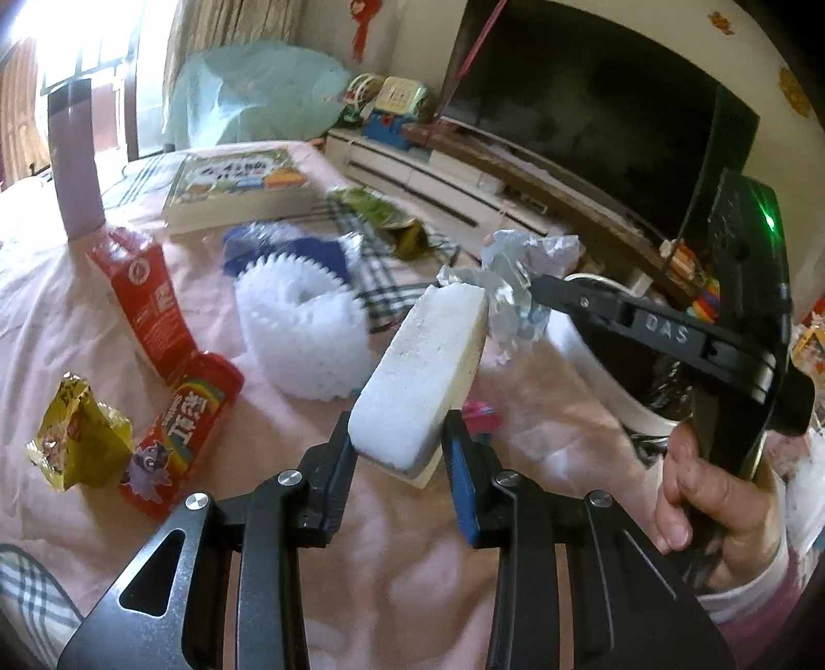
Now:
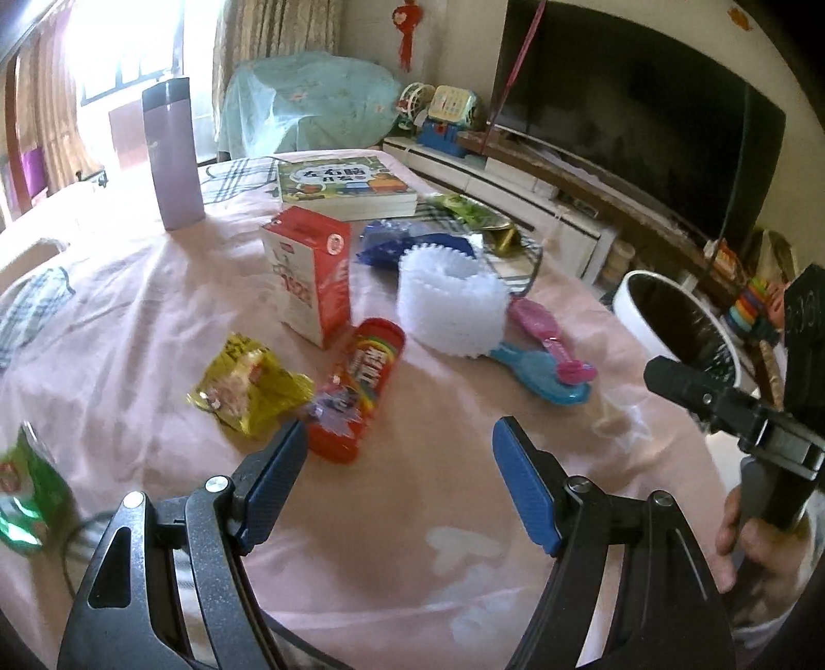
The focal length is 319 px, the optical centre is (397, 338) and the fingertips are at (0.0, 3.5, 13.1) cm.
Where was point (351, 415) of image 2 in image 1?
[159, 477]
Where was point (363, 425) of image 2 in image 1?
[175, 489]
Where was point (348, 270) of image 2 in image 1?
[174, 295]
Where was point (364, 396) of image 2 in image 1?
[175, 454]
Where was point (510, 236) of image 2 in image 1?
[414, 236]
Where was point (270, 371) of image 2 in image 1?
[91, 421]
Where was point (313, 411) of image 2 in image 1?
[128, 469]
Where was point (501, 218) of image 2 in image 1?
[409, 215]
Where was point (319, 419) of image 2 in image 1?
[130, 480]
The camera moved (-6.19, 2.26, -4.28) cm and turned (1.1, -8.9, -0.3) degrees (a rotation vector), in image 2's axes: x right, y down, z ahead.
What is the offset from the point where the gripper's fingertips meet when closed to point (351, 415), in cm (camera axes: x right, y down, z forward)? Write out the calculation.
Match in image 1: (159, 477)
Lens distortion: too large to triangulate
Depth by eye ≈ 15.3 cm
Right of the camera = (x − centre x) × depth ÷ focal length = (351 − 397) × 15.3 ÷ 319 = -2.2 cm
Down from the camera = (y − centre y) × depth ÷ focal length = (415 − 338) × 15.3 ÷ 319 = 3.7 cm
Offset = (right, down, depth) − fingertips = (-2.2, 3.7, 15.3) − (0.0, 3.5, 13.1) = (-2.2, 0.2, 2.2) cm
Between the fingers? no
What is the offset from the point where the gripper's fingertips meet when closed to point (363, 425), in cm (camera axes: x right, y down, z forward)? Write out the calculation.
Match in image 1: (175, 489)
Lens distortion: too large to triangulate
Depth by eye ≈ 15.4 cm
Right of the camera ≈ -1.7 cm
Down from the camera ≈ 4.4 cm
Offset = (right, down, depth) − fingertips = (-1.7, 4.4, 15.4) − (0.0, 3.5, 13.1) = (-1.7, 0.9, 2.3) cm
Between the fingers? no
